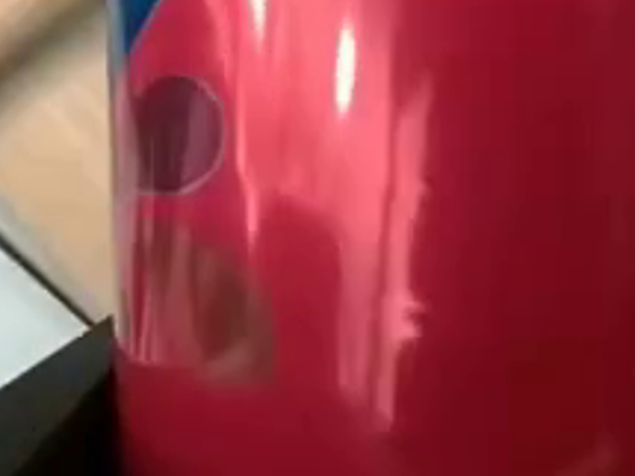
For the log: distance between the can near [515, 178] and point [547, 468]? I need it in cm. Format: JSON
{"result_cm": 2.1}
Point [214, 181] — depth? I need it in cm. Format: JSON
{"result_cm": 7.1}
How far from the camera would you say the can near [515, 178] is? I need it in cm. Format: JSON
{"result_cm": 6.3}
